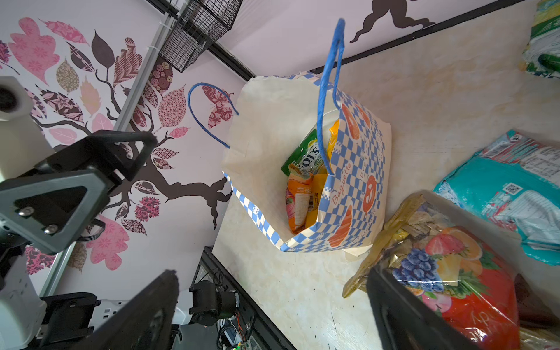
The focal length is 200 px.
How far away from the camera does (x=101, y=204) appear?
216mm

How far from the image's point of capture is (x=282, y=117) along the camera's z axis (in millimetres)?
480

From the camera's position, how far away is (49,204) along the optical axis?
17.2cm

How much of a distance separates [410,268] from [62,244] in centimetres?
38.8

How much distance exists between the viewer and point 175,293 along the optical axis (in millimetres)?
94

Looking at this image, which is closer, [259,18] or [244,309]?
[244,309]

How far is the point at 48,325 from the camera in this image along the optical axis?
1.159ft

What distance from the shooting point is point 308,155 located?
51.9 centimetres

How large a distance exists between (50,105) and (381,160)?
0.818 m

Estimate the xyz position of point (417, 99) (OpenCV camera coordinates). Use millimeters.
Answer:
(307, -134, 414)

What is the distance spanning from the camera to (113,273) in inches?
25.77

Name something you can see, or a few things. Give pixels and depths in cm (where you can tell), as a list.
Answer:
- gold-and-red pack [455, 272]: 23.2 cm
- blue-and-white checked paper bag [358, 170]: 25.5 cm
- teal packet [508, 188]

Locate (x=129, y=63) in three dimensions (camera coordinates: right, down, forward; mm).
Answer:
(-454, -307, 619)

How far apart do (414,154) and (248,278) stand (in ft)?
1.759

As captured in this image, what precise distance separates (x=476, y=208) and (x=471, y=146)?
111 mm

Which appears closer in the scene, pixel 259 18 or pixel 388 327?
pixel 388 327

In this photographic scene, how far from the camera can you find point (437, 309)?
0.252m

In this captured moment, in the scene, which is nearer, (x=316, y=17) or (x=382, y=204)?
(x=382, y=204)
